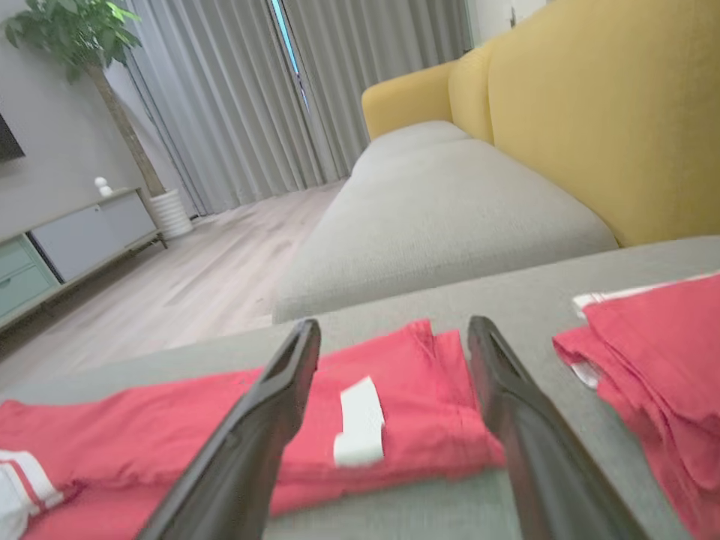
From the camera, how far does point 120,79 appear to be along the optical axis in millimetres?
3439

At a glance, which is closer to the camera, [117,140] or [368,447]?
[368,447]

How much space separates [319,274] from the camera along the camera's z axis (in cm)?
61.3

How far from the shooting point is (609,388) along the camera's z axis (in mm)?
175

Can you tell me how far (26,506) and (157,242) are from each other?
3459 mm

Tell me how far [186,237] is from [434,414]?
3.387 metres

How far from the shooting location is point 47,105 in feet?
8.831

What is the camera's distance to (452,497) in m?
0.172

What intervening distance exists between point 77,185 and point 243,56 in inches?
68.44

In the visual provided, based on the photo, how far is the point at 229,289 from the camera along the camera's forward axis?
1.740 metres

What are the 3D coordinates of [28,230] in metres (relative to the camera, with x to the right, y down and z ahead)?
(-1.721, -0.203, 2.018)

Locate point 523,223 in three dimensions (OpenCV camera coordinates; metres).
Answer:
(0.250, -0.072, 0.552)

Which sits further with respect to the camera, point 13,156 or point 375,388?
point 13,156

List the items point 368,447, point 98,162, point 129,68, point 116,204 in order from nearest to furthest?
point 368,447 < point 116,204 < point 98,162 < point 129,68

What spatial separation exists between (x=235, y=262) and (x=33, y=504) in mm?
1963

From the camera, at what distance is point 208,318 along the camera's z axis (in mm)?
1497

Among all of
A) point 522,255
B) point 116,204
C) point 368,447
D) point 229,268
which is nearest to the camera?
point 368,447

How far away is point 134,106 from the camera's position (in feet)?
11.574

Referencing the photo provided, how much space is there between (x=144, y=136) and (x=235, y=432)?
417.8 centimetres

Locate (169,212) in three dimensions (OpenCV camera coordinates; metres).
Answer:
(-1.565, -0.468, 3.213)

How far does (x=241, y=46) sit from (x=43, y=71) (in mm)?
1466

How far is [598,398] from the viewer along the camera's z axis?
7.84 inches

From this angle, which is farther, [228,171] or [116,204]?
[228,171]
